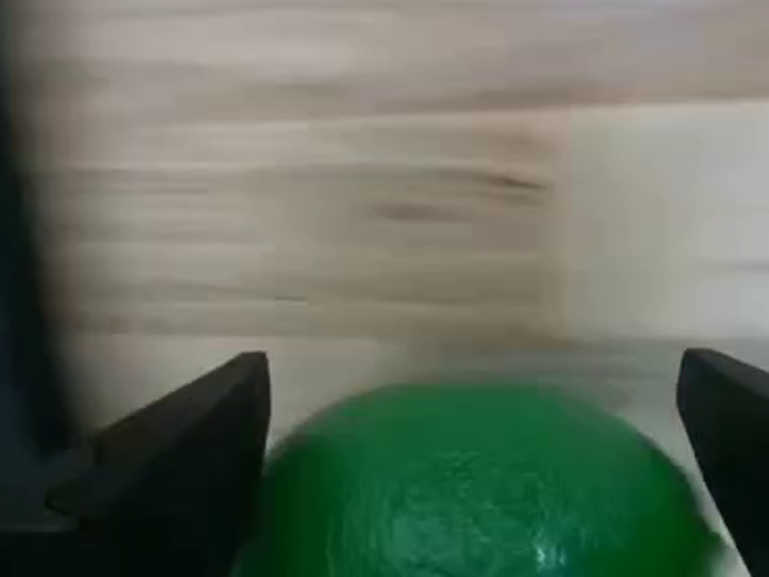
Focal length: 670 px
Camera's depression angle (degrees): 70°
